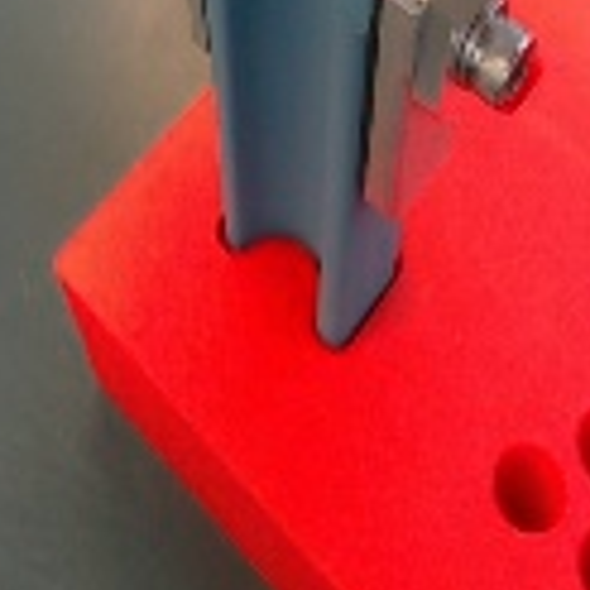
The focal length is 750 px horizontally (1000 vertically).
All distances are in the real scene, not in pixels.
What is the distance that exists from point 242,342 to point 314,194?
0.03 meters

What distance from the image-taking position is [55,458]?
216mm

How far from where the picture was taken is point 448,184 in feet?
0.63

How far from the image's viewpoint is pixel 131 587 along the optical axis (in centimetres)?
20.1

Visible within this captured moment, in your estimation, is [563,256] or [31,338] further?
[31,338]

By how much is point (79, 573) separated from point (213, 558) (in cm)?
3.6

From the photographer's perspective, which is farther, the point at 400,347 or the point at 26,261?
the point at 26,261

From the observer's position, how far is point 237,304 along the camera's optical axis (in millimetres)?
178

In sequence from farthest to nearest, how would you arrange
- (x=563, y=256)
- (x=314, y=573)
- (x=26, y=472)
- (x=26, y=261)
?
(x=26, y=261) > (x=26, y=472) > (x=563, y=256) > (x=314, y=573)

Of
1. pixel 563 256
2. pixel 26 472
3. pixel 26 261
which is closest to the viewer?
pixel 563 256

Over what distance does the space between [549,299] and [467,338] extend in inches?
0.86

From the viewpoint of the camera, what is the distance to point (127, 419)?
220mm

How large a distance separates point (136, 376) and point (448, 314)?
0.247 feet

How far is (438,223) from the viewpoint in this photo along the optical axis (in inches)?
7.34

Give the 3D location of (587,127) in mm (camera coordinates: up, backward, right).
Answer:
(33, -197, 77)

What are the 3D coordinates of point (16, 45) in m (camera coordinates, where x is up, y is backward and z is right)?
(0.072, -0.280, -0.107)

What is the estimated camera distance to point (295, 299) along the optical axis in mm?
179

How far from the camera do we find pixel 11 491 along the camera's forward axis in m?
0.21

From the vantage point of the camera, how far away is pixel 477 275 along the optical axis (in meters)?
0.18

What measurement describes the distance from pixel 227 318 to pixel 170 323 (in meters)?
0.01

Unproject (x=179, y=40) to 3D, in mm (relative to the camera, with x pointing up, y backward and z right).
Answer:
(73, -280, -44)

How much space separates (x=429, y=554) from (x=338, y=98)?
0.07 m
